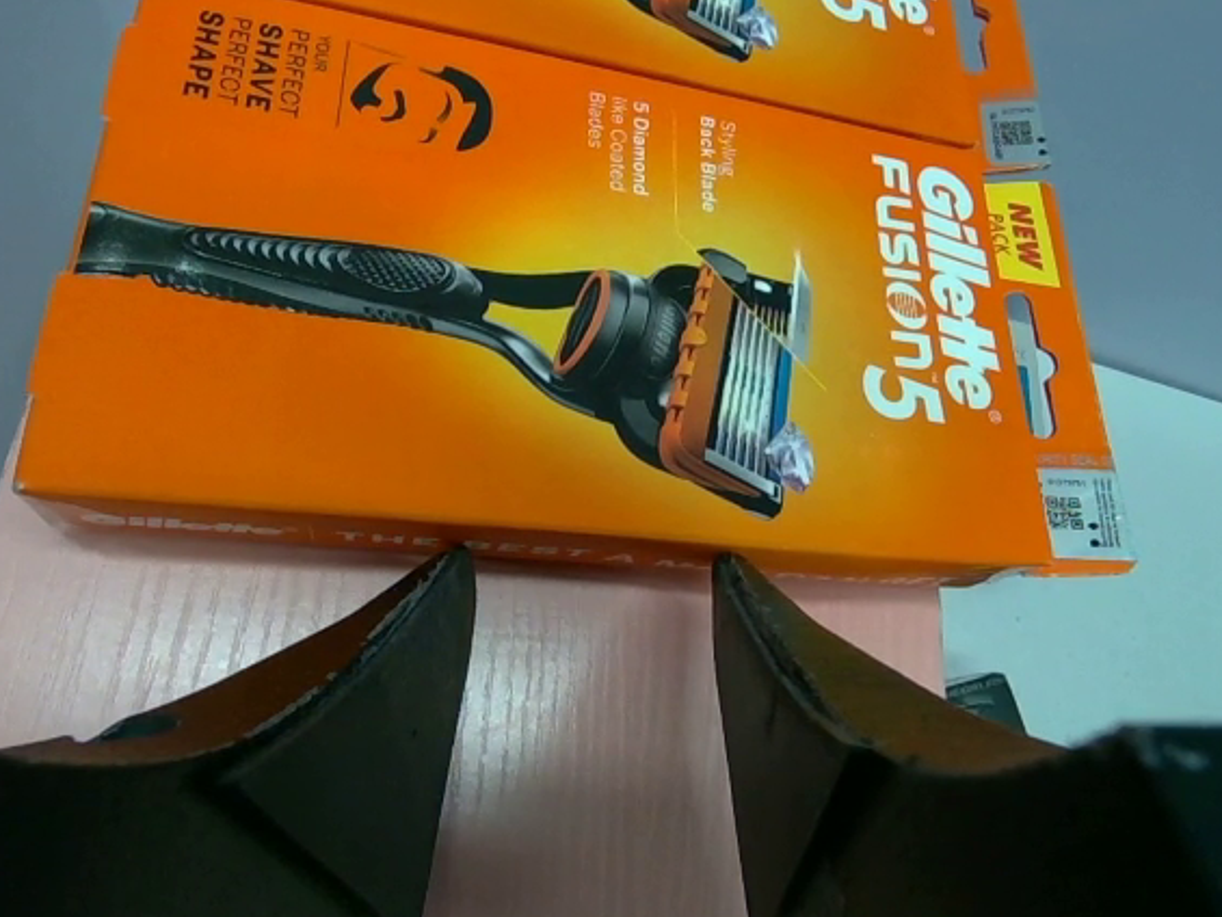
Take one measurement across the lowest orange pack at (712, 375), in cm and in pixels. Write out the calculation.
Physical span ≈ 19.5 cm
Endpoints: (78, 238), (1109, 462)
Span in the image = √((1109 - 78)² + (462 - 238)²) = 1055 px
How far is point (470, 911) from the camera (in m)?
0.14
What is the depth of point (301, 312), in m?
0.14
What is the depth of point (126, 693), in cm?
13.3
